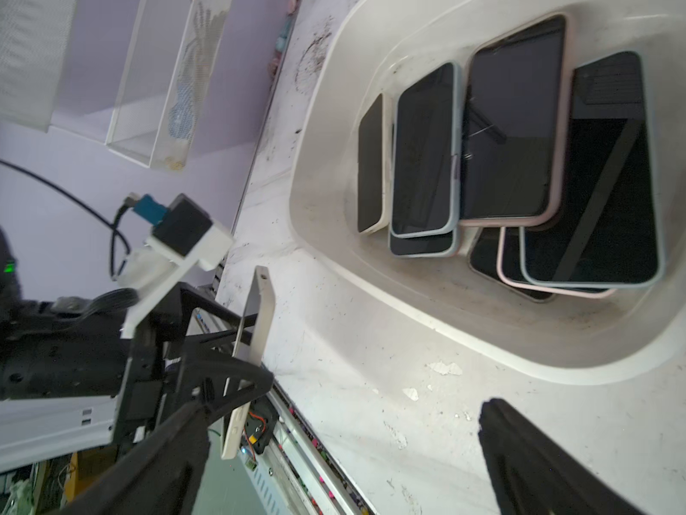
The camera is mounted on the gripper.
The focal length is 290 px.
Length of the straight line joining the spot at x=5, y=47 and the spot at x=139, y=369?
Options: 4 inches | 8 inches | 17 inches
17 inches

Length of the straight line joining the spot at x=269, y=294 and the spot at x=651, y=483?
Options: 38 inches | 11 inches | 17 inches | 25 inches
11 inches

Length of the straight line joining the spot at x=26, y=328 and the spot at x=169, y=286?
3 inches.

